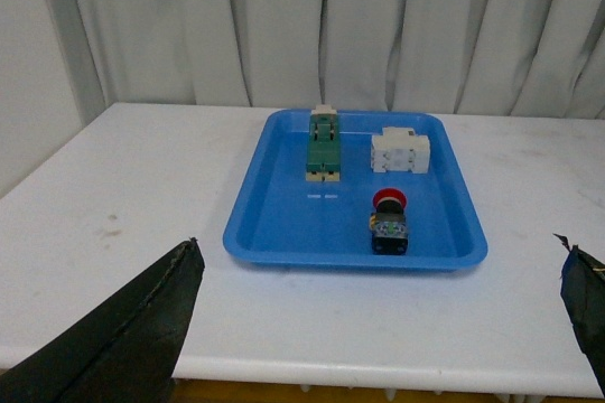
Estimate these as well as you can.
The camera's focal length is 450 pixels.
<question>Is the button at (389, 224) to the right of the blue tray at (281, 224) or to the left of it, in the image?</question>
<answer>right</answer>
<question>do the fingertips undershoot the blue tray at (281, 224) when the gripper goes 22 cm forward?</question>
<answer>Yep</answer>
